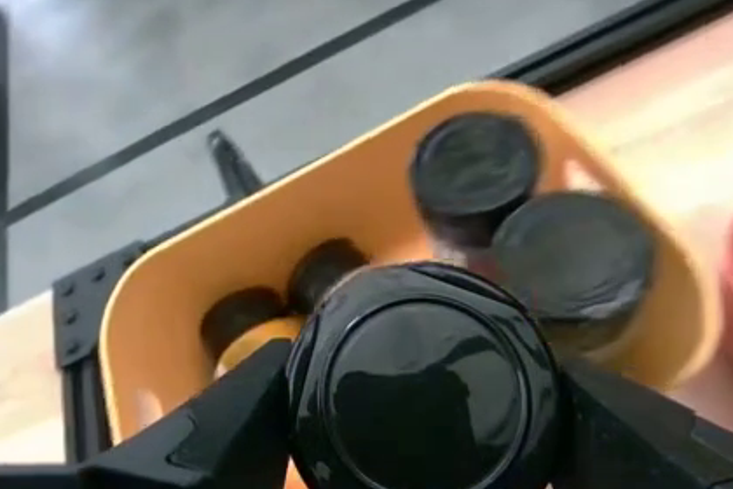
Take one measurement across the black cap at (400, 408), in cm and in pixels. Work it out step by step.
Real size ~ 4.2 cm
Endpoints: (290, 417), (561, 396)
Size in pixels = sqrt((561 - 290)**2 + (417 - 396)**2) = 272 px
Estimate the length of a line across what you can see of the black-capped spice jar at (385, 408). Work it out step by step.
Real size ~ 4.2 cm
Endpoints: (290, 416), (560, 396)
Size in pixels = sqrt((560 - 290)**2 + (416 - 396)**2) = 271 px
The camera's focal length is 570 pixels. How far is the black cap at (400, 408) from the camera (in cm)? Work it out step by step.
Distance = focal length * real size / size in pixels = 570 * 4.2 / 272 = 8.8 cm
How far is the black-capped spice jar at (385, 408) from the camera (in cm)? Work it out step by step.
Distance = focal length * real size / size in pixels = 570 * 4.2 / 271 = 8.8 cm
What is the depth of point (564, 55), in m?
0.32
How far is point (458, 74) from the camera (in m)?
1.53
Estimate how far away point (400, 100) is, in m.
1.55
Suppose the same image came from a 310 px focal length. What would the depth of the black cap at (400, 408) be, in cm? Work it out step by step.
Distance = focal length * real size / size in pixels = 310 * 4.2 / 272 = 4.8 cm
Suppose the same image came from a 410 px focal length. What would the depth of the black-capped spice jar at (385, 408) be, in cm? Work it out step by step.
Distance = focal length * real size / size in pixels = 410 * 4.2 / 271 = 6.4 cm
